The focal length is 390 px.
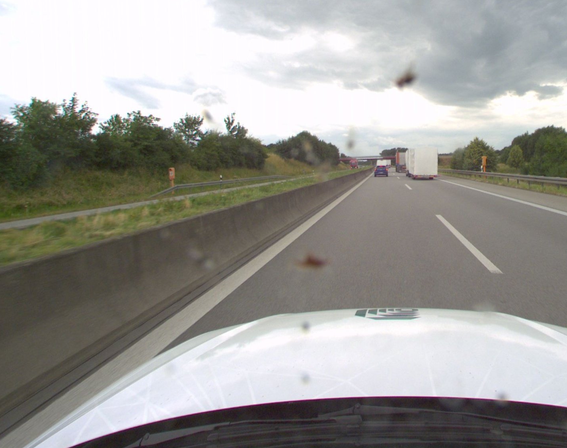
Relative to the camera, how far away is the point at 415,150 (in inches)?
1272

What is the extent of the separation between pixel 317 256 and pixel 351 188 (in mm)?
18455

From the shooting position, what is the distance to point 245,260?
6760 millimetres

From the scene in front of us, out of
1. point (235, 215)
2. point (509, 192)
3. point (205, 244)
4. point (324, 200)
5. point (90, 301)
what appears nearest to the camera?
point (90, 301)

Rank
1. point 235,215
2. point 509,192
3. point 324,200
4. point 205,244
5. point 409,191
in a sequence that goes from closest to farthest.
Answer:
point 205,244 < point 235,215 < point 324,200 < point 509,192 < point 409,191

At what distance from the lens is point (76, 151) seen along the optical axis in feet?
106

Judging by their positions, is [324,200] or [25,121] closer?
[324,200]

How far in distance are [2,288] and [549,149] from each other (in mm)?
68025

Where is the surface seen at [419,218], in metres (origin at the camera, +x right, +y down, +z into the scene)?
(3.84, -0.11, 10.38)

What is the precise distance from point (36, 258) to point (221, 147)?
55.2 m

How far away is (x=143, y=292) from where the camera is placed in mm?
4591

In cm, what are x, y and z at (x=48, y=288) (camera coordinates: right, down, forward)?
(-174, 45, 369)

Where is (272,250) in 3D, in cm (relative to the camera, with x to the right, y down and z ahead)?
(-11, 45, 734)

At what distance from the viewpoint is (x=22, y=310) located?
3490 millimetres

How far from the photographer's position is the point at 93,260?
4136 mm

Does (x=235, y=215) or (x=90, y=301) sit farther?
(x=235, y=215)

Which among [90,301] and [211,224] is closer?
[90,301]

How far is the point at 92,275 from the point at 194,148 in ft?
166

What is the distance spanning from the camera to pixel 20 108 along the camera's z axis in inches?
1110

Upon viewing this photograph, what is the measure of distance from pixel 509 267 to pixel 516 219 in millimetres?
4847

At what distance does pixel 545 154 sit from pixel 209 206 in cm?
6787

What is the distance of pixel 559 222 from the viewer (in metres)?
8.40

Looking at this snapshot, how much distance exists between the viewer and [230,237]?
699cm
